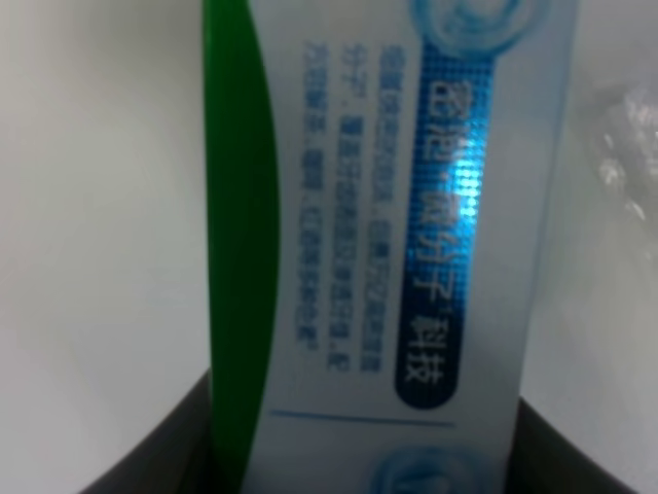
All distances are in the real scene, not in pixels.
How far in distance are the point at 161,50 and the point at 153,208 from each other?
4.2 centimetres

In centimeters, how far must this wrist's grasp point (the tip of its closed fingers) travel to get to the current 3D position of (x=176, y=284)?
7.6

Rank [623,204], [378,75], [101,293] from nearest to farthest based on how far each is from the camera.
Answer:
[378,75]
[623,204]
[101,293]

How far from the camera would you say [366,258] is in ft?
0.26

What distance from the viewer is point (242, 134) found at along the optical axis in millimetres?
75

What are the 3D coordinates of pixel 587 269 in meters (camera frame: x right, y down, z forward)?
(0.063, 0.004, 0.151)

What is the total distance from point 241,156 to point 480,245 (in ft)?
0.10

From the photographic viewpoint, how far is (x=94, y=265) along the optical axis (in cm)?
18.0

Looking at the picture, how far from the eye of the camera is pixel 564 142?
146mm

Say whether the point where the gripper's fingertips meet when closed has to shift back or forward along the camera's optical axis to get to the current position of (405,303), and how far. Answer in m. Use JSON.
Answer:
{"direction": "back", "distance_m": 0.040}

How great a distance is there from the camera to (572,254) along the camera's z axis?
152 millimetres

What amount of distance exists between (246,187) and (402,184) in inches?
0.76

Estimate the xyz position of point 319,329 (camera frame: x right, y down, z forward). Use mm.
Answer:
(-1, 10, 81)

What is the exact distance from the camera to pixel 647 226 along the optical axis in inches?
5.76

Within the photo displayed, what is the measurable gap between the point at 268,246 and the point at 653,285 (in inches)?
4.35

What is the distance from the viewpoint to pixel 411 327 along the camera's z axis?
0.264 ft

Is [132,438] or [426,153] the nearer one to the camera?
[426,153]

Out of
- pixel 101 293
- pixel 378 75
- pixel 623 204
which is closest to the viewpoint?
pixel 378 75

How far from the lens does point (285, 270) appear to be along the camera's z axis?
0.08 m

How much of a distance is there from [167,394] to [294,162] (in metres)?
0.13

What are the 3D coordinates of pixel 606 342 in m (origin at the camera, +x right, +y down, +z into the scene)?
(0.069, 0.022, 0.154)

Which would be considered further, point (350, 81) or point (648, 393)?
point (648, 393)

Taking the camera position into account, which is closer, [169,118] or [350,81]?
[350,81]

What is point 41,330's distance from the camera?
7.44 inches

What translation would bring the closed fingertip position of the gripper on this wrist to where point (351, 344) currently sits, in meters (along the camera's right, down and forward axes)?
(-0.001, -0.018, -0.038)

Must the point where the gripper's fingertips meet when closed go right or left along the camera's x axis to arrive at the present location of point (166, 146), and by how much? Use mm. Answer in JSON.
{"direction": "left", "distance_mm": 48}

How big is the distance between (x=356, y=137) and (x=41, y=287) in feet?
0.47
